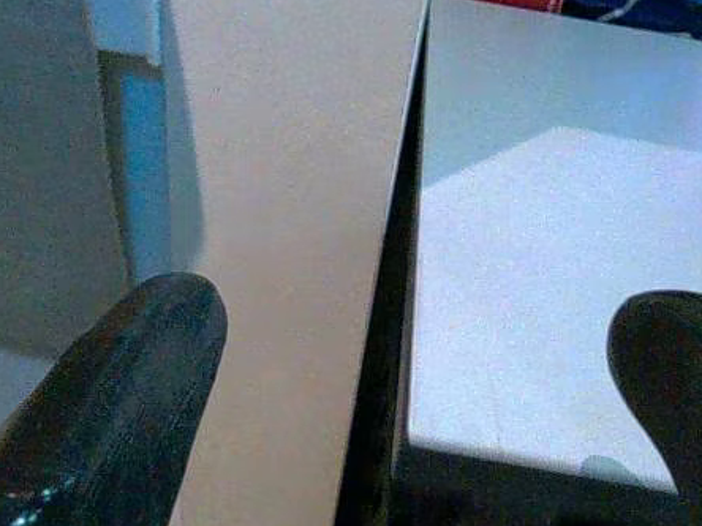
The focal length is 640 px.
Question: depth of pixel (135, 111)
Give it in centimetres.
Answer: around 23.5 cm

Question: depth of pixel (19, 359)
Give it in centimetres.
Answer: around 32.5 cm

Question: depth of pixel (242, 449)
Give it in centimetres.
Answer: around 33.0 cm

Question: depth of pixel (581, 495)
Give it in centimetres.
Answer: around 18.1 cm

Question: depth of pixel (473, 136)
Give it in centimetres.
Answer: around 36.8 cm

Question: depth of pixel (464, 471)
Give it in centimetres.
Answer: around 18.2 cm

